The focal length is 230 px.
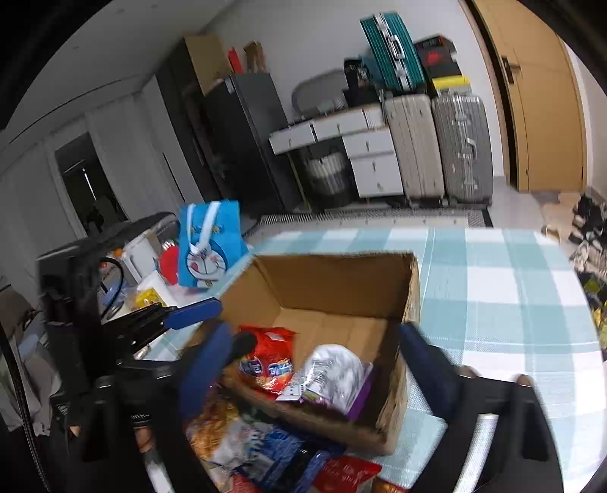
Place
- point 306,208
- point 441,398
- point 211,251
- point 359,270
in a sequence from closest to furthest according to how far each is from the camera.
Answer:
point 441,398 → point 359,270 → point 211,251 → point 306,208

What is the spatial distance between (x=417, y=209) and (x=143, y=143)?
151.75 inches

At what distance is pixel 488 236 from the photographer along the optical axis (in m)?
0.354

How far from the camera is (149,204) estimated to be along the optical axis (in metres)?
2.875

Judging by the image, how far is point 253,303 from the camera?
30.8cm

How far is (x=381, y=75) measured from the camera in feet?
3.966

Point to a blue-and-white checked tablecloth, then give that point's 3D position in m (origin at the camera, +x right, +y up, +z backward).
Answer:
[493,273], at (0.276, -0.020, -0.281)

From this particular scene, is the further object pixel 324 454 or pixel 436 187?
pixel 436 187

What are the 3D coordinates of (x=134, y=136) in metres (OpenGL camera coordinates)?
(-2.812, 1.938, -2.432)

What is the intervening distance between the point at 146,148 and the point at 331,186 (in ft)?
10.015

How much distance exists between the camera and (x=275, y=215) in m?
2.431

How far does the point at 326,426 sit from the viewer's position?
0.111 metres

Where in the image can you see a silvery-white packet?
(338, 372)

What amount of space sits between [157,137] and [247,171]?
2011mm

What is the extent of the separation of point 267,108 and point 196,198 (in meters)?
1.764

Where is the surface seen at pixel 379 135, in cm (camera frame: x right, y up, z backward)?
(46.8, 90.1, -147.1)

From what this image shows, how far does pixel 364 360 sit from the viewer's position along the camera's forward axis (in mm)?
254

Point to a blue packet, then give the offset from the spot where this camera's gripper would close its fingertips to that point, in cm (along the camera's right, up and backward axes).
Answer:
(281, 455), offset (-2.8, -12.2, -1.0)

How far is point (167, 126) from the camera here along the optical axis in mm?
2417

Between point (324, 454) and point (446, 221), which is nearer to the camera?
point (324, 454)
